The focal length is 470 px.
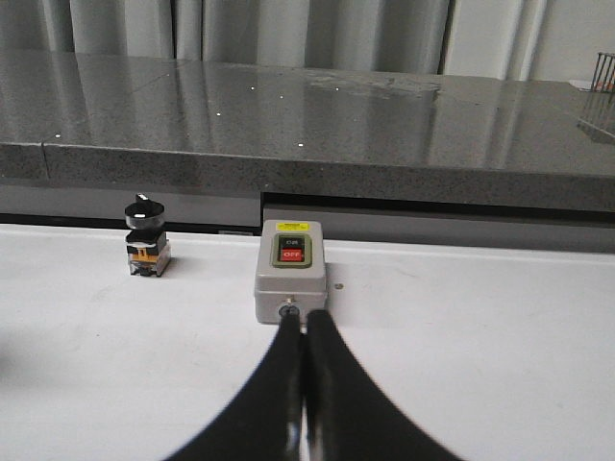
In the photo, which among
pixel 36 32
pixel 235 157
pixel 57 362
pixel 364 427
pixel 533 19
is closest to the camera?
pixel 364 427

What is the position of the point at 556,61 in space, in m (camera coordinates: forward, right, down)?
(1.030, 0.545, -0.340)

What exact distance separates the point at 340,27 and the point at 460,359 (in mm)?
900

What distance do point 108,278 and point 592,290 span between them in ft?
1.534

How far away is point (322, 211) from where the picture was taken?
0.525 m

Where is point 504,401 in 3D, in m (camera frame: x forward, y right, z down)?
(0.336, 0.141, 0.129)

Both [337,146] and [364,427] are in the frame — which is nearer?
[364,427]

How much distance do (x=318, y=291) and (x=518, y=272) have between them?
238 mm

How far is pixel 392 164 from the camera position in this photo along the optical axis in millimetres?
487

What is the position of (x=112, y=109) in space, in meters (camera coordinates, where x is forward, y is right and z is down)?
(0.625, -0.251, -0.144)

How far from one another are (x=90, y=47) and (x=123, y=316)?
867 mm

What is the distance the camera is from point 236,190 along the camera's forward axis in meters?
0.500

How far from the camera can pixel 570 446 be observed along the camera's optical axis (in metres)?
0.305

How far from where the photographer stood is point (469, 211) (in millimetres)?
526

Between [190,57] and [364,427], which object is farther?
[190,57]

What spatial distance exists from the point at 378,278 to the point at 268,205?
0.478 ft

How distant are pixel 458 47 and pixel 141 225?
2.802 feet

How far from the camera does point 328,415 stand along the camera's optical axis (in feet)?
0.235

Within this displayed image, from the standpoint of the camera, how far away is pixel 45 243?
49.7cm

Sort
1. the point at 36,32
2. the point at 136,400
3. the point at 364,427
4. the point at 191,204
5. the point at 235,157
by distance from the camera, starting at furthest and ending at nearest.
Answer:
the point at 36,32
the point at 191,204
the point at 235,157
the point at 136,400
the point at 364,427

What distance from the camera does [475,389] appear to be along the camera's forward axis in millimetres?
345

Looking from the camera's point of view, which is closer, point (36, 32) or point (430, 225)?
point (430, 225)

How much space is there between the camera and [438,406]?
0.329 metres
